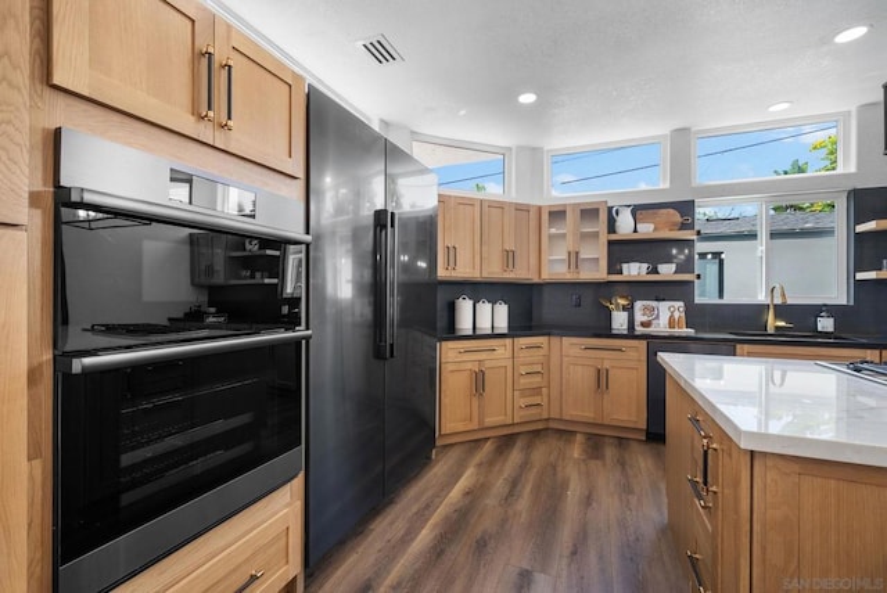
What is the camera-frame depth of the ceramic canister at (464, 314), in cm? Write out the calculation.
Opposite edges: (464, 294), (463, 333)
Real size across the view ≈ 37.7 cm
Size in the image = √((464 − 463)² + (333 − 294)²) = 39 px
Focal length ≈ 410 px
Distance = focal length × real size ÷ size in the image = 410 × 37.7 ÷ 39 = 396.3 cm
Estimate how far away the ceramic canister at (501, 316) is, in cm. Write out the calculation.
Opposite edges: (500, 300), (500, 332)
Real size across the view ≈ 33.4 cm
Size in the image = 332 − 300 = 32 px
Distance = focal length × real size ÷ size in the image = 410 × 33.4 ÷ 32 = 427.9 cm
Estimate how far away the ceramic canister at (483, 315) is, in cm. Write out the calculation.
Opposite edges: (483, 298), (483, 331)
Real size across the view ≈ 33.0 cm
Size in the image = 331 − 298 = 33 px
Distance = focal length × real size ÷ size in the image = 410 × 33.0 ÷ 33 = 410.0 cm
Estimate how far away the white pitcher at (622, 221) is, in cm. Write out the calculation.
Opposite edges: (624, 206), (624, 234)
Real size across the view ≈ 28.0 cm
Size in the image = 234 − 206 = 28 px
Distance = focal length × real size ÷ size in the image = 410 × 28.0 ÷ 28 = 410.0 cm
